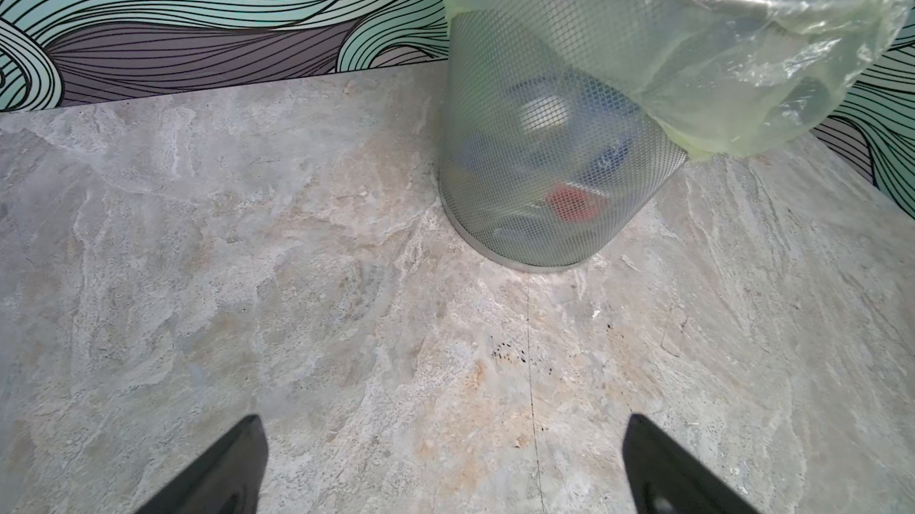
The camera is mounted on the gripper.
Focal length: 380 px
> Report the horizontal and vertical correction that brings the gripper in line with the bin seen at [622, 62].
9.3 cm right / 6.3 cm up.
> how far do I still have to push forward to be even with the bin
Approx. 14.7 cm.
